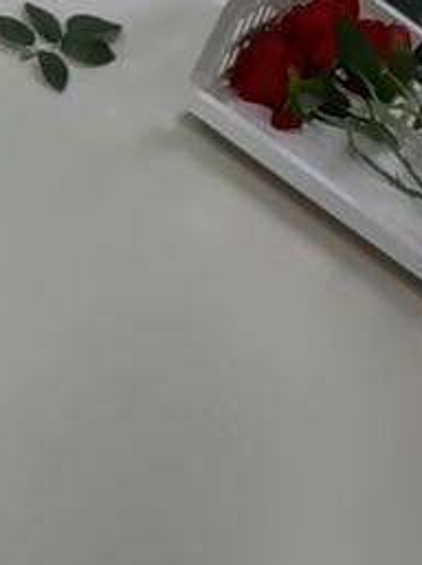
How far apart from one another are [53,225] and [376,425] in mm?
286

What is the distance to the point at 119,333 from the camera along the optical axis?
0.604 metres

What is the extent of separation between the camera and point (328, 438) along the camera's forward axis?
24.39 inches

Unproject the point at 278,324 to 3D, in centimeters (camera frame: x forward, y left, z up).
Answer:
(68.4, -5.4, -3.4)

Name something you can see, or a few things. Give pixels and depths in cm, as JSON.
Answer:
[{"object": "red flowers", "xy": [315, 51], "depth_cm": 86.9}]

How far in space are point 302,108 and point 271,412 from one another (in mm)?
377

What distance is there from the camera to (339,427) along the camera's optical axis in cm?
63.2

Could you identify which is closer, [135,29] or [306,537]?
[306,537]

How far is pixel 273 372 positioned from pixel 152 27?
0.447 meters

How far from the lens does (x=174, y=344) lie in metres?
0.620

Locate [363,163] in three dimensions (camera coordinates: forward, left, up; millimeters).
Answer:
(900, -161, 124)

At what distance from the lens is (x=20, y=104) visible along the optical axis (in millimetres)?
734

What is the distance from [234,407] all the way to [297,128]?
38.3 cm

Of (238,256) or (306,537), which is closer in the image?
(306,537)

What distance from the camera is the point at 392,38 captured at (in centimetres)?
90.7

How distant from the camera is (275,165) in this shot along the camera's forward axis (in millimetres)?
796

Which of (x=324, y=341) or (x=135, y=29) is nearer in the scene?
(x=324, y=341)

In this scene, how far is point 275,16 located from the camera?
907mm
